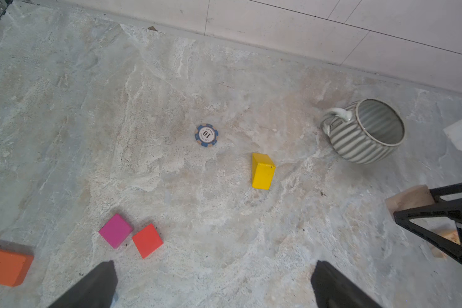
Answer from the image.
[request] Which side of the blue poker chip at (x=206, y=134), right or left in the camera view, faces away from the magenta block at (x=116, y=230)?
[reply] Right
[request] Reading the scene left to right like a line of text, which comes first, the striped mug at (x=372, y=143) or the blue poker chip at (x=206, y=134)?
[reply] The blue poker chip
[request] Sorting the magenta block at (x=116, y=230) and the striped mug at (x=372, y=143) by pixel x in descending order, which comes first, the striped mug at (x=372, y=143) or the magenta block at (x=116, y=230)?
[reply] The striped mug
